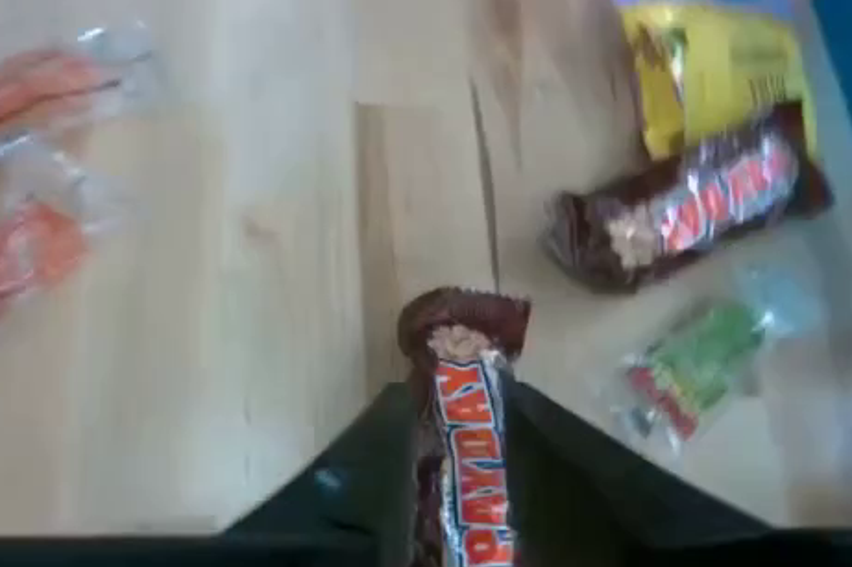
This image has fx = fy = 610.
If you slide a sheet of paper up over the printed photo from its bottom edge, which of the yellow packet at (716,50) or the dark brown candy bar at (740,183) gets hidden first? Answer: the dark brown candy bar
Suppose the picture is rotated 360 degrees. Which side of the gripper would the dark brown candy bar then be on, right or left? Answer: right
